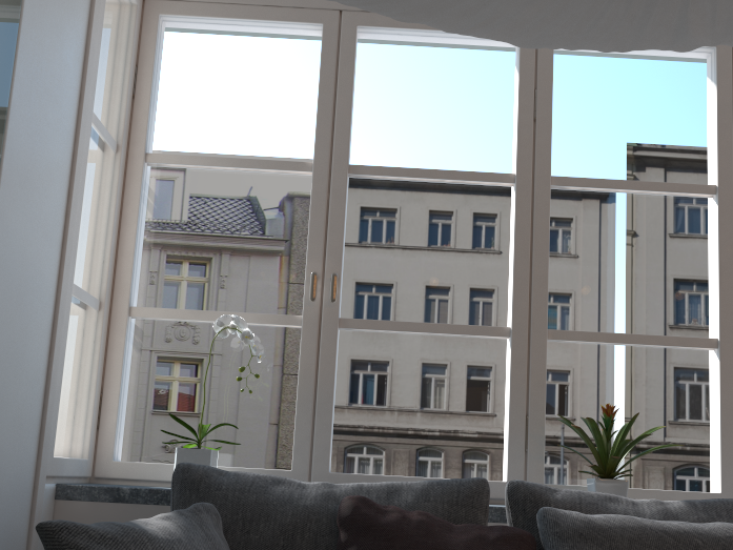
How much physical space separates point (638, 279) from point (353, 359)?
18609 millimetres

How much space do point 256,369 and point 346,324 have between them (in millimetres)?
57699

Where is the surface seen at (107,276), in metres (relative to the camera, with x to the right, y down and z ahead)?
(-0.84, 0.00, 3.03)

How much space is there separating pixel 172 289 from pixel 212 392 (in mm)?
7360

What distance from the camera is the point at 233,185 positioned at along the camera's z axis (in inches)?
2439

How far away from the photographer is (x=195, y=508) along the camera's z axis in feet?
7.22

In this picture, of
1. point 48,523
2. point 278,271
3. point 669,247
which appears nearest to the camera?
point 48,523

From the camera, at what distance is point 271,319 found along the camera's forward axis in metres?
3.07

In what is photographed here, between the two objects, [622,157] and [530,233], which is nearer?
[530,233]

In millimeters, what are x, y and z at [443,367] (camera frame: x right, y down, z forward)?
(4845, 5845, 58352)

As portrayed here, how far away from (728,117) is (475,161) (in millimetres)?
26023

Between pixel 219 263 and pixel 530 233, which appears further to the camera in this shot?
pixel 219 263

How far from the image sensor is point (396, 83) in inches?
1165

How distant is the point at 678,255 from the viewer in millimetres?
52149

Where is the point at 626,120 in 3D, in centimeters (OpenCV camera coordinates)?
(757, -450, 2712)

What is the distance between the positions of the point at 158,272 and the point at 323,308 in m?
60.3

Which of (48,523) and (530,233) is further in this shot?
(530,233)

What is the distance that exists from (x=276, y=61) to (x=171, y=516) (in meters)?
29.2

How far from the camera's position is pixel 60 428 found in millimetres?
31242

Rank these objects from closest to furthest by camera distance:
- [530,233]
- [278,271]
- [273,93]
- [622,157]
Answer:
[530,233], [622,157], [273,93], [278,271]

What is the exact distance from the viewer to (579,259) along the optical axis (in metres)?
56.6

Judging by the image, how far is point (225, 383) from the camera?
60.1 m

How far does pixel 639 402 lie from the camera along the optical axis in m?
51.6
